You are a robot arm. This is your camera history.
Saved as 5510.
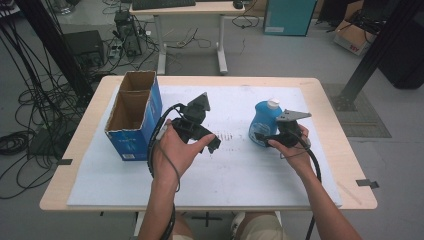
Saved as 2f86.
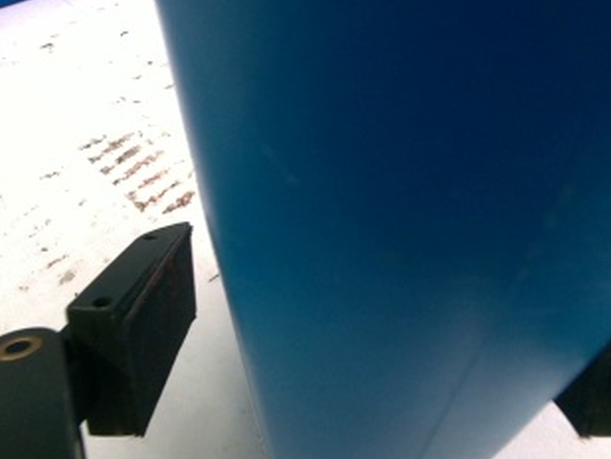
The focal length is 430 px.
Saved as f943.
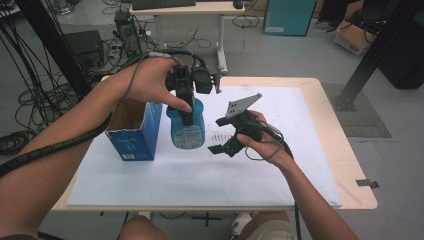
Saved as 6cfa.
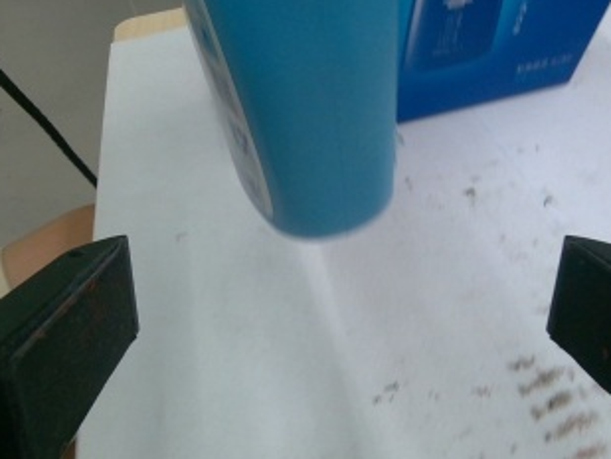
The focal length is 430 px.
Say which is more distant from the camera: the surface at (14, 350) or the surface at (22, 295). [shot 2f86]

the surface at (22, 295)

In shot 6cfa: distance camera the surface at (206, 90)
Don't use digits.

thirty-eight centimetres

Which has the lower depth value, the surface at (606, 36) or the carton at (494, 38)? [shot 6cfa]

the carton at (494, 38)

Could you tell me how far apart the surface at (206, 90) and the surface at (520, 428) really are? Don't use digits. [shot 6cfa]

thirty-four centimetres

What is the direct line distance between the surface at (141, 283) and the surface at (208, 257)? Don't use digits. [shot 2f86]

ten centimetres

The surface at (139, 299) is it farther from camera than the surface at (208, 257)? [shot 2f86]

no

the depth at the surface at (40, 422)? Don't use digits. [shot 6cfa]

six centimetres

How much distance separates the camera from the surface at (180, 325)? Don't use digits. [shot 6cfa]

twenty-five centimetres

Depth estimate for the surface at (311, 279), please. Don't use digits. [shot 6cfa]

twenty-six centimetres

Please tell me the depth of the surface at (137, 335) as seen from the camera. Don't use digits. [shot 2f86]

seven centimetres

